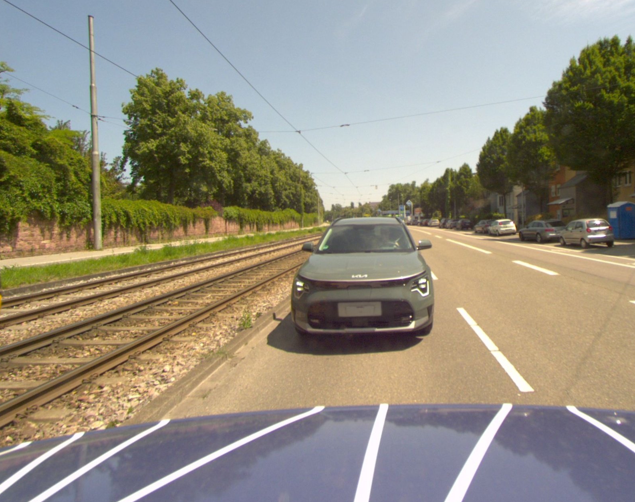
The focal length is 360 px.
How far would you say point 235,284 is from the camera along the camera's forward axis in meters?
11.2

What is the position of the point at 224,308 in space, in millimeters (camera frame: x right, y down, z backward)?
(-1631, 1048, -7387)

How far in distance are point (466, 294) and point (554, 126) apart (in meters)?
21.9

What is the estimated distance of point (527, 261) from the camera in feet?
39.1

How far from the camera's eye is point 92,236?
20940 mm

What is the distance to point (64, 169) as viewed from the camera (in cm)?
1838

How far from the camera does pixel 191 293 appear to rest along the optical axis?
9.24 m

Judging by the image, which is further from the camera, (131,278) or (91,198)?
(91,198)

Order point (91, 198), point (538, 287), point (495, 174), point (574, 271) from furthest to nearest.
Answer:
1. point (495, 174)
2. point (91, 198)
3. point (574, 271)
4. point (538, 287)

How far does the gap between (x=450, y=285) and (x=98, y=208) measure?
1842cm

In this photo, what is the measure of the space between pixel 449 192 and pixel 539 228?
51.2 metres

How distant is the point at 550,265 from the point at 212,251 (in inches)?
610

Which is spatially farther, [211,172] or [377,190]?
[377,190]

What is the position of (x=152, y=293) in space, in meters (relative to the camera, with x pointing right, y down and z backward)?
(-4.02, 1.03, -10.35)

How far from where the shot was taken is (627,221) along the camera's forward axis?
18.2 metres

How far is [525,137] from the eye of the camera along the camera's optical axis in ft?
102

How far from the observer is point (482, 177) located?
141 feet

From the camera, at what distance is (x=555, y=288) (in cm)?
734

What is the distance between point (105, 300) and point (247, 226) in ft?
114

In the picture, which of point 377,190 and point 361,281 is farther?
point 377,190

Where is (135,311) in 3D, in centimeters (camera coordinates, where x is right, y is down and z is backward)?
(-343, 116, -811)

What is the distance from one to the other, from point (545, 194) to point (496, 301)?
109ft

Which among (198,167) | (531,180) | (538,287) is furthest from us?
(198,167)
